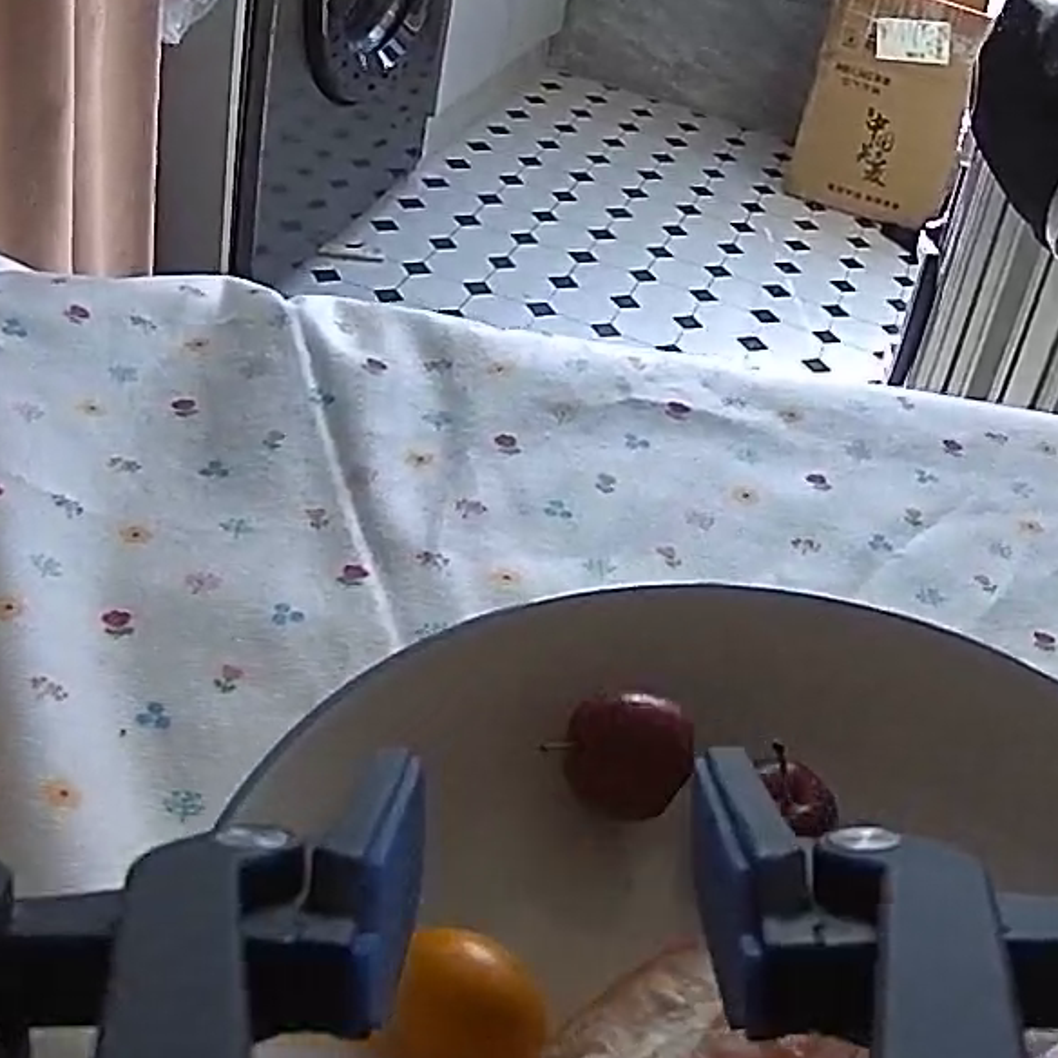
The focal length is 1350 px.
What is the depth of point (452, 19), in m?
2.098
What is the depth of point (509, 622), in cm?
24.6
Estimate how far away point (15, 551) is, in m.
0.278
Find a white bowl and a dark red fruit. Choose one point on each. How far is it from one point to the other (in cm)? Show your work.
White bowl: pixel (924, 727), depth ~ 25.8 cm
Dark red fruit: pixel (633, 743), depth ~ 24.3 cm
Difference across the image ~ 5.9 cm
Depth difference = 25.8 - 24.3 = 1.5 cm
Total distance = sqrt(difference across the image**2 + depth difference**2) = sqrt(5.9**2 + 1.5**2) = 6.1 cm
